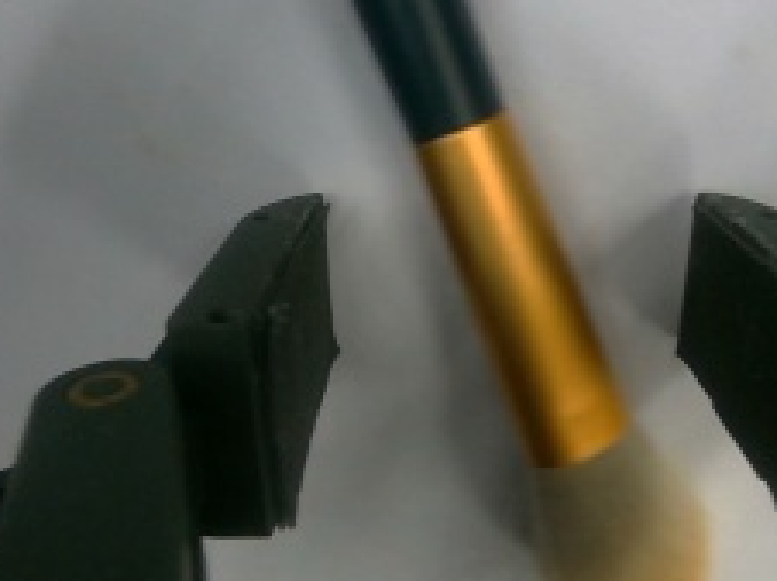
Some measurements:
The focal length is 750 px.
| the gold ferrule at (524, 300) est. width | 1.3 cm |
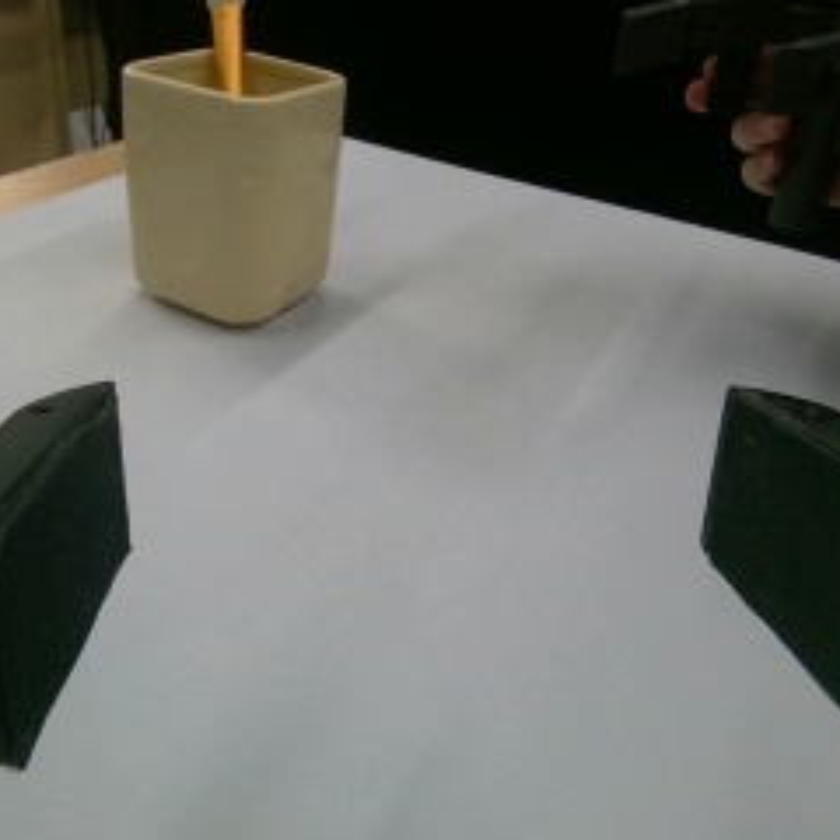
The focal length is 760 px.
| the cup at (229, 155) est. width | 9.7 cm |
